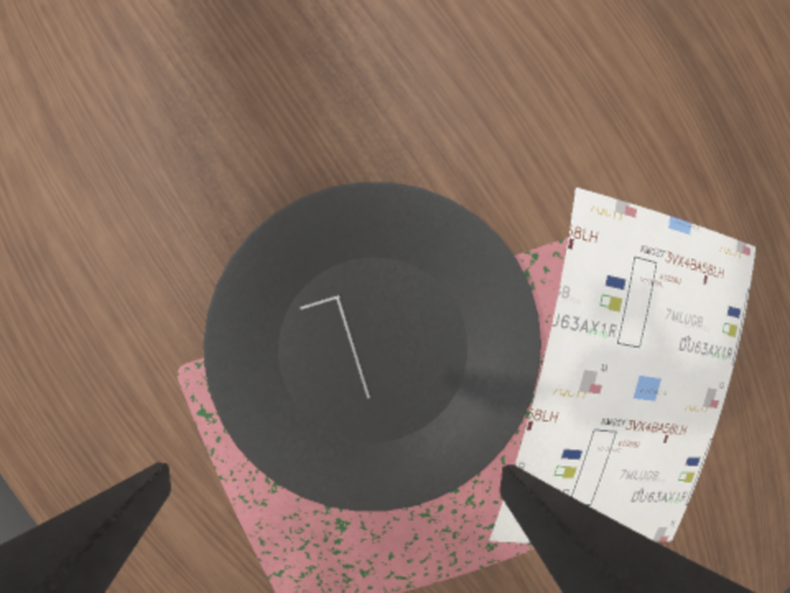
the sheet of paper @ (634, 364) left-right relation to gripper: Right.
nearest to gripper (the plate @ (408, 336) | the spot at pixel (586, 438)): The plate @ (408, 336).
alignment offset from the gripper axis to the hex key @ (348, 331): 0.8 centimeters to the right; 1.2 centimeters up.
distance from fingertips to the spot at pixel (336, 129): 26.8 centimeters.
